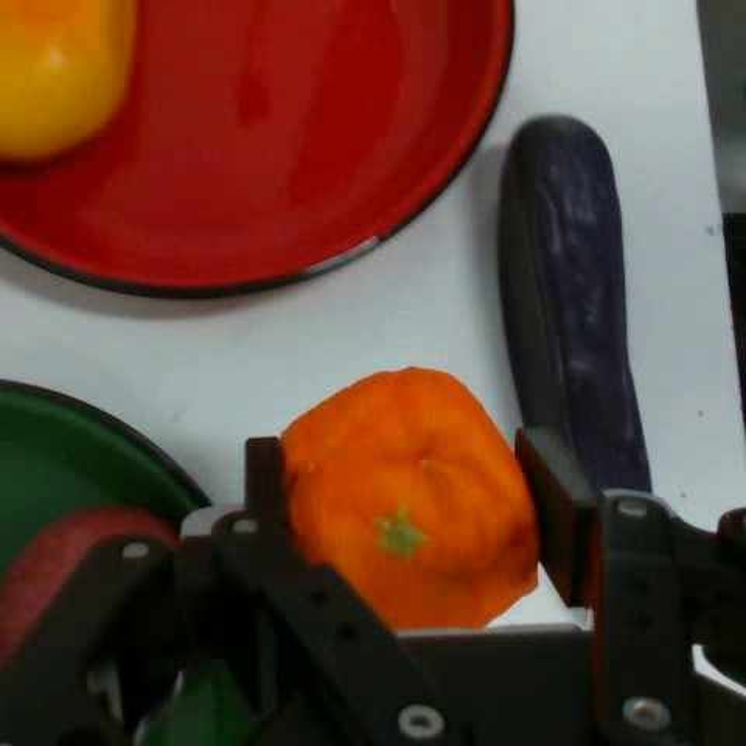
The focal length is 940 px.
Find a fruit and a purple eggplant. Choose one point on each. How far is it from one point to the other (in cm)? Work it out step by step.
Fruit: pixel (47, 66), depth ~ 33.0 cm
Purple eggplant: pixel (561, 263), depth ~ 32.3 cm
Gap across the image ~ 19.1 cm
Depth gap = 33.0 - 32.3 = 0.7 cm
Total distance = sqrt(gap across the image**2 + depth gap**2) = sqrt(19.1**2 + 0.7**2) = 19.1 cm
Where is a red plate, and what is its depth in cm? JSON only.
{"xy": [285, 131], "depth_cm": 36.8}
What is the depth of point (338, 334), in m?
0.349
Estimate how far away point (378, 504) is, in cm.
17.2
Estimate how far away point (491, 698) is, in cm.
10.5
